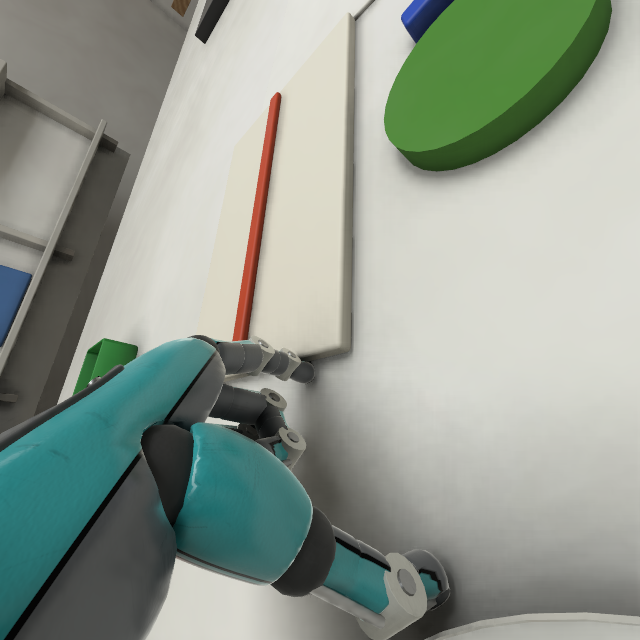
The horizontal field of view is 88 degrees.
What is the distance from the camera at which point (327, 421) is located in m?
0.12

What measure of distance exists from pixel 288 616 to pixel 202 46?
1016mm

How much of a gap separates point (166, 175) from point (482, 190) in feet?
2.03

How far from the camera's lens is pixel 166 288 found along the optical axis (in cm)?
35.6

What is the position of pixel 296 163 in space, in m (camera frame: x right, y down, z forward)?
(-0.014, -0.092, 0.194)

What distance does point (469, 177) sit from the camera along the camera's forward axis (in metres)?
0.11

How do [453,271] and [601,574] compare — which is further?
[453,271]

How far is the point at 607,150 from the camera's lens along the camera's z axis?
0.08m

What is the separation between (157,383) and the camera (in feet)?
0.20

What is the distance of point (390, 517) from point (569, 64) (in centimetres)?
13.5

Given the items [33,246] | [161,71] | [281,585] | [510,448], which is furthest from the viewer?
[161,71]

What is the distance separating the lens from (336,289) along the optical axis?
0.13 metres

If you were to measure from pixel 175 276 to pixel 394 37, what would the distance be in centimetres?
27.5

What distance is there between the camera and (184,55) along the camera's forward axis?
3.406 ft

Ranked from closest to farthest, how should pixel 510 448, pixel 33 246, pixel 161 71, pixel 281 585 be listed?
1. pixel 281 585
2. pixel 510 448
3. pixel 33 246
4. pixel 161 71

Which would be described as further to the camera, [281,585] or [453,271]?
[453,271]

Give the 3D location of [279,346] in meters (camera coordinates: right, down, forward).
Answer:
(-0.018, 0.012, 0.150)

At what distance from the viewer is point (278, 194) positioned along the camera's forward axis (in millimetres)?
199

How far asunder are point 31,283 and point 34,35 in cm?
193.3

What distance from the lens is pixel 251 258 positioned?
0.19 m

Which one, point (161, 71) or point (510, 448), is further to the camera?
point (161, 71)

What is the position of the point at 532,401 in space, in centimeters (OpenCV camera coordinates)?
(5.1, 1.9, 7.9)
